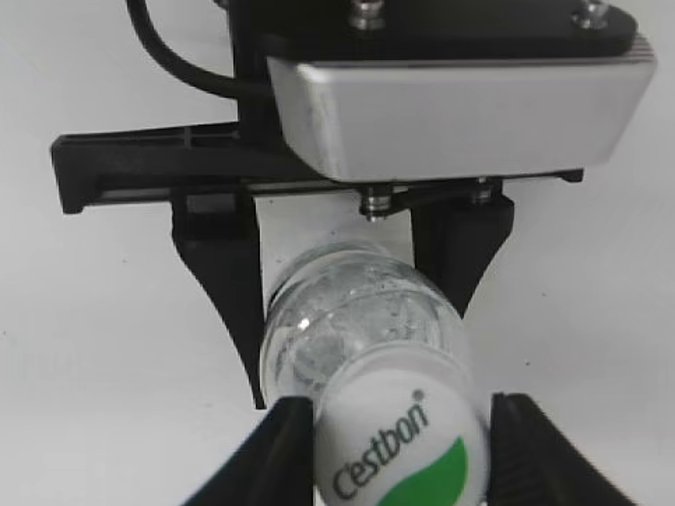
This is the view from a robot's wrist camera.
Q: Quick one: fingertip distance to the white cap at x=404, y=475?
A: 0.7 centimetres
